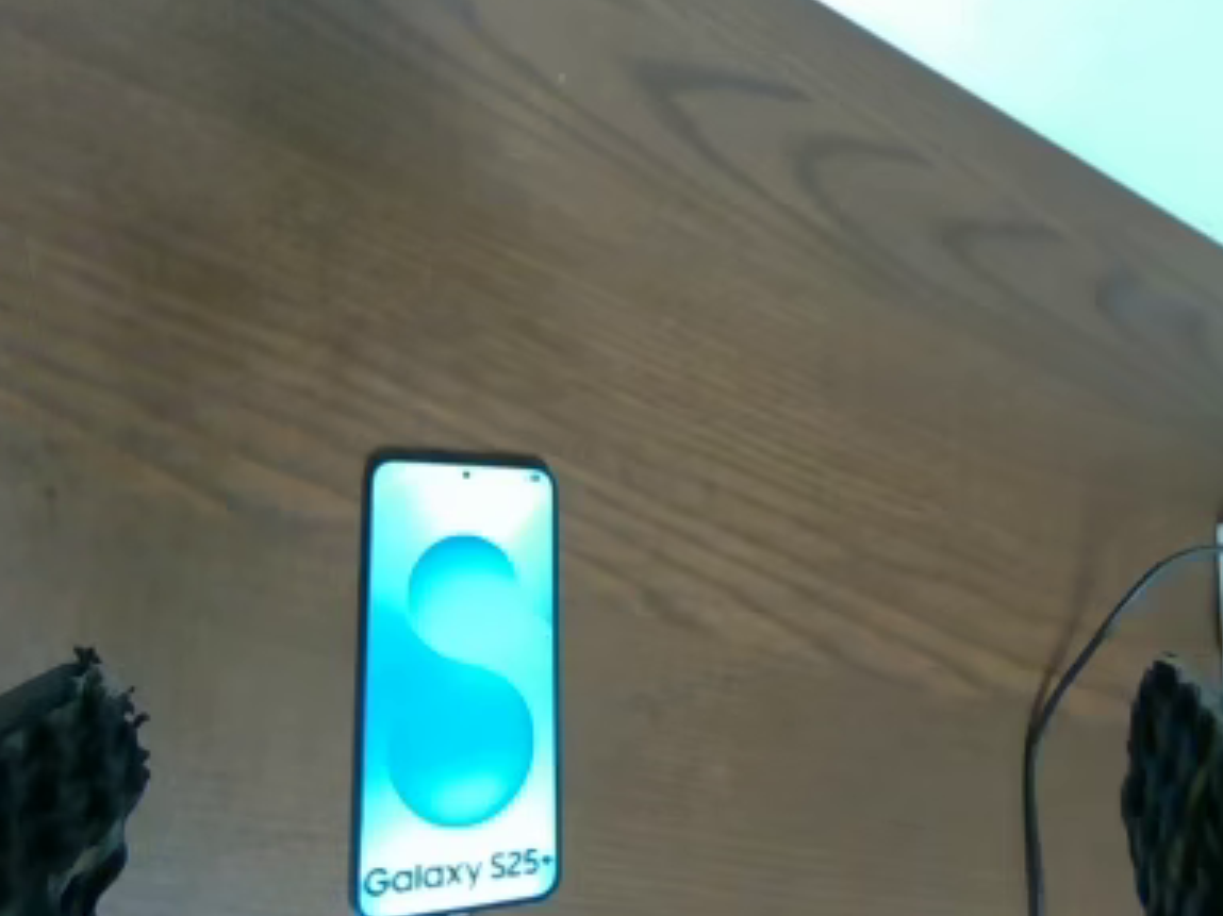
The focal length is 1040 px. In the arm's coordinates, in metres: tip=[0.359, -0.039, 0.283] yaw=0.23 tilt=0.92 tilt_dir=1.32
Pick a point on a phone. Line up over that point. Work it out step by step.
Phone: at (455, 758)
Going straight down, the gripper lands at: (164, 722)
Error right in the picture ~ 0.097 m
Error up in the picture ~ -0.011 m
Picture right, in the arm's axes = (cos(yaw), sin(yaw)) = (cos(0.23), sin(0.23)) = (0.974, 0.228)
Picture up, in the arm's axes = (-sin(yaw), cos(yaw)) = (-0.228, 0.974)
Move = error right * picture right + error up * picture up = 0.097 * (0.974, 0.228) + (-0.011) * (-0.228, 0.974) = (0.097, 0.011) m
New position = tip + move = (0.359, -0.039) + (0.097, 0.011) = (0.456, -0.028) m
Length of the move = sqrt(0.097**2 + 0.011**2) = 0.098 m
Lined up before moving (within 0.02 m)? 0.098 >= 0.02, so no
